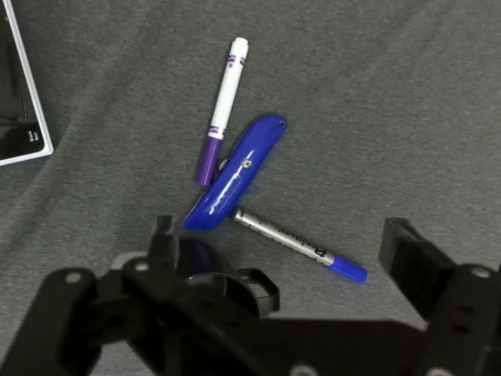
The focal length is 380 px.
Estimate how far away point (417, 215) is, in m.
0.440
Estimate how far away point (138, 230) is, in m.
0.365
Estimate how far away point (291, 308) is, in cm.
42.2
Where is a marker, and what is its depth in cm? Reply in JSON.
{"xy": [240, 45], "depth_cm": 35.0}
